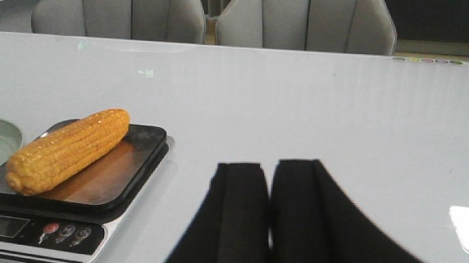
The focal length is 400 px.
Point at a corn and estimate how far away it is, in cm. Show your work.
Position in the image: (57, 156)
Edges: (57, 130), (80, 170)
Apparent size = sqrt((80 - 57)**2 + (170 - 130)**2) = 46 px
Real size ~ 4.3 cm
Depth = focal length * real size / apparent size = 400 * 4.3 / 46 = 37.4 cm
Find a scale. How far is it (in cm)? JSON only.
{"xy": [55, 232], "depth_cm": 33.8}
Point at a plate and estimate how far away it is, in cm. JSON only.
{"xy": [15, 139], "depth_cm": 48.8}
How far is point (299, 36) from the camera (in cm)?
120.1
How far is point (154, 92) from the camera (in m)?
0.675
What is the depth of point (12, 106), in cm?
61.3
